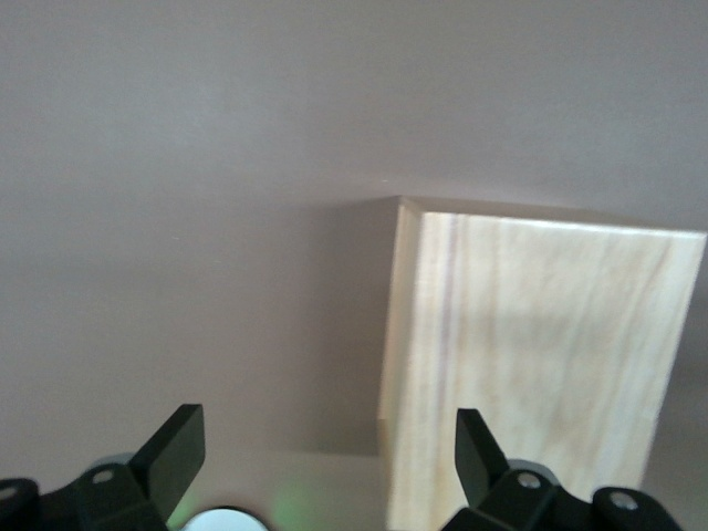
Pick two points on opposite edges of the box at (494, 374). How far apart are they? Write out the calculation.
Actual size ≈ 33.8 cm
Edges: (382, 363), (665, 393)
Apparent size = √((665 - 382)² + (393 - 363)²) = 285 px
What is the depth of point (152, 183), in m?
0.578
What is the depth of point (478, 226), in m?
0.380
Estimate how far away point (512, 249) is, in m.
0.385
